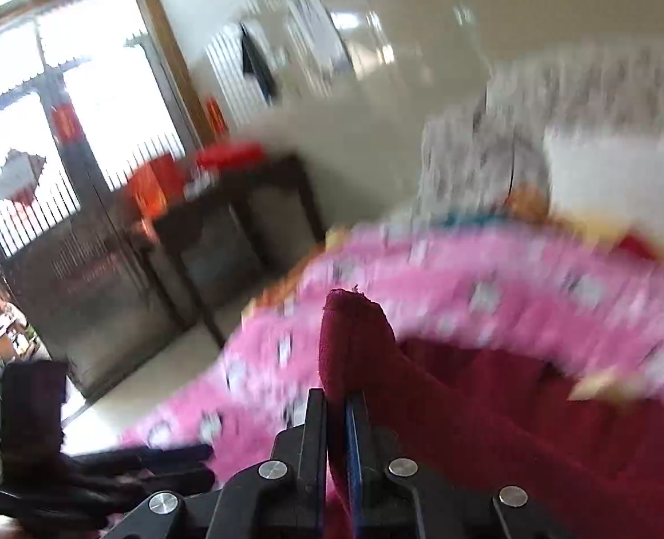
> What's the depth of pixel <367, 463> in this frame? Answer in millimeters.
About 73 mm.
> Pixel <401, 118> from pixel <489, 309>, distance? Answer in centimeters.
About 113.5 cm.
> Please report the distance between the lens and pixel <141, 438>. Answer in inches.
About 15.6 in.
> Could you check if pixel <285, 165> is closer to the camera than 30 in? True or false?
False.
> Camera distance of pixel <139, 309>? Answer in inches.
About 84.4 in.
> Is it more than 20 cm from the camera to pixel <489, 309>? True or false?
True.
